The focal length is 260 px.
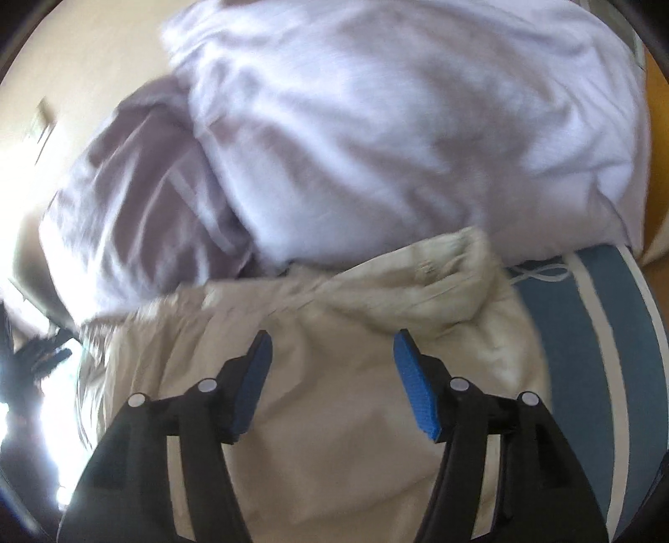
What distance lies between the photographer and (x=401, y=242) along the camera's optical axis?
0.777 feet

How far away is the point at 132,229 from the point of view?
23.2 centimetres

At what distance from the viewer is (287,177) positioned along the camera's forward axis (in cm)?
22.7

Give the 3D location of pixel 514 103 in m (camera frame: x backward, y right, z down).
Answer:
(-0.147, 0.159, -0.147)

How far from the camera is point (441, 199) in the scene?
8.17 inches

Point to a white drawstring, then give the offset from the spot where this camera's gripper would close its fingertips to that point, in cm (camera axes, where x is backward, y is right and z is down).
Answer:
[540,274], offset (-12.5, 26.6, -3.2)

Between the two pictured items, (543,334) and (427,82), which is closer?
(427,82)

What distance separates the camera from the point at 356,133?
0.186m

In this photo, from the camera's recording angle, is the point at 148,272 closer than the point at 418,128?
No

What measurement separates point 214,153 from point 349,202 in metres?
0.159

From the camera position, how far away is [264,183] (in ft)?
0.767

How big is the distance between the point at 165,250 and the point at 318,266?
0.192m

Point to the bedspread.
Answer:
[586,334]

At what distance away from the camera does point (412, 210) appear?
0.216 m

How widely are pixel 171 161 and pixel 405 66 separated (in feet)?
0.884

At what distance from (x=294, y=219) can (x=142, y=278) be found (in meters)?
0.223

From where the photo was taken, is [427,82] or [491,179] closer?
[427,82]

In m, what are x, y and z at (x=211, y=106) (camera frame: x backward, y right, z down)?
(-0.213, -0.132, -0.177)

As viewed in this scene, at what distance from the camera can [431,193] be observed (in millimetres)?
204
